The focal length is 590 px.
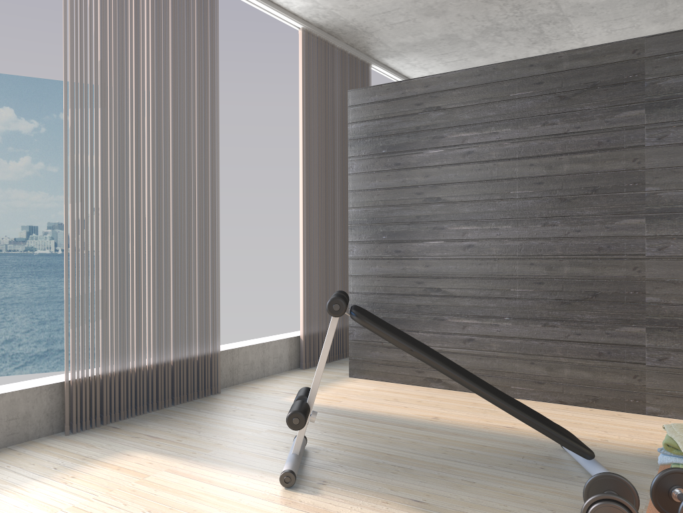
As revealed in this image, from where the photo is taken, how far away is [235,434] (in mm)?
3023

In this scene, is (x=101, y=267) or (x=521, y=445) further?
(x=101, y=267)

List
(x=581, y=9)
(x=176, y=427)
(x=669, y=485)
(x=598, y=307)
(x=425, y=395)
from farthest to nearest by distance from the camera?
(x=581, y=9) → (x=425, y=395) → (x=598, y=307) → (x=176, y=427) → (x=669, y=485)

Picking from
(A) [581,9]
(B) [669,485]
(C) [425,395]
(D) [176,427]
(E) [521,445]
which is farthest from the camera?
(A) [581,9]

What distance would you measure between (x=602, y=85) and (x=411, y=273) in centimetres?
168

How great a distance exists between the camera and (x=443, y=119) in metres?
4.01

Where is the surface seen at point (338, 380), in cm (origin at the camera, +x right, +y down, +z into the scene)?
(-2, 90, 432)

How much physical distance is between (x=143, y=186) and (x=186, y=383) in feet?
4.10

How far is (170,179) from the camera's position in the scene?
3637mm

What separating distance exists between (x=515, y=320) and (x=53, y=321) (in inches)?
1200

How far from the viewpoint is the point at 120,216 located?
3285mm

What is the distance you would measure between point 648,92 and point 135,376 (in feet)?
11.0

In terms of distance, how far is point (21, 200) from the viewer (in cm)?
2912

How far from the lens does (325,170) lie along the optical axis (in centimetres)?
499

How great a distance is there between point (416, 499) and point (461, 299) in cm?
191

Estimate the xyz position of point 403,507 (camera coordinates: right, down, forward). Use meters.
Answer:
(0.22, 0.91, 2.14)

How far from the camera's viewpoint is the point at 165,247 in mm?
3549

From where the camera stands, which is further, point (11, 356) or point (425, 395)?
point (11, 356)

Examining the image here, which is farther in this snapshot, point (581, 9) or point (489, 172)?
point (581, 9)

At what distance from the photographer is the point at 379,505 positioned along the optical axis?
2.16m

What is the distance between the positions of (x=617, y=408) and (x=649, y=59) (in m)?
1.99

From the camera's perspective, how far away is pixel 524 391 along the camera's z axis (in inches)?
147

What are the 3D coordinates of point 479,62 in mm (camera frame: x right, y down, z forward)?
(1329, -1870, 5708)
